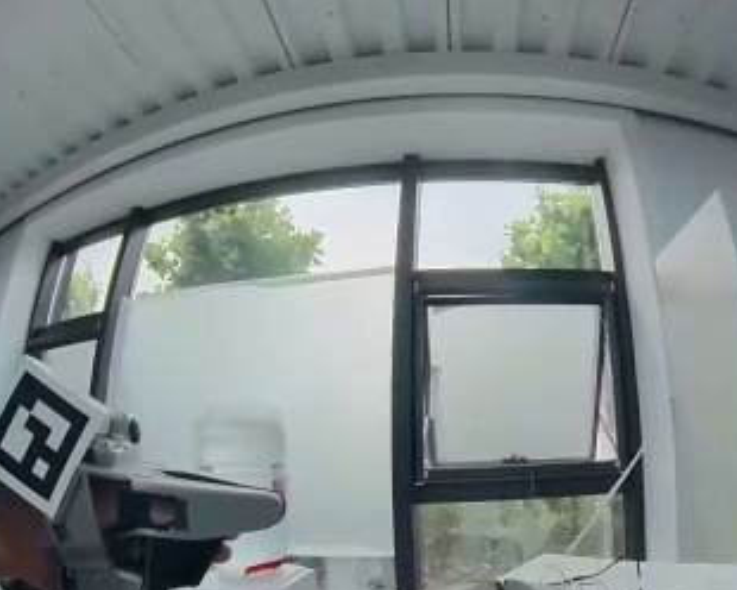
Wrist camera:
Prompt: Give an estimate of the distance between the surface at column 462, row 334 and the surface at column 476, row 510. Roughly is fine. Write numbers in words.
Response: Seven hundred forty-seven millimetres

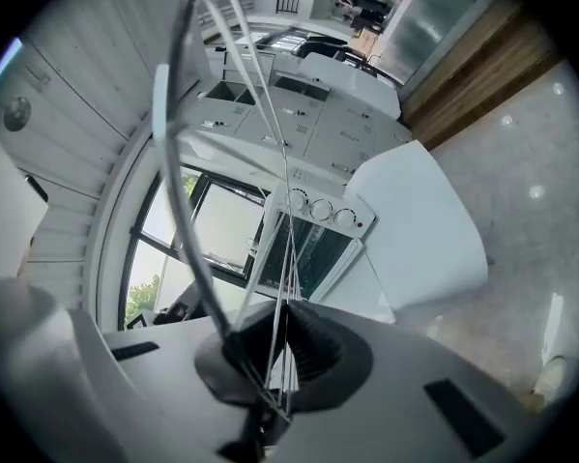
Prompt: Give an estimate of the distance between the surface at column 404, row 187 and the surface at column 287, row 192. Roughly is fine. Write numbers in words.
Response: Two hundred seventy-six millimetres

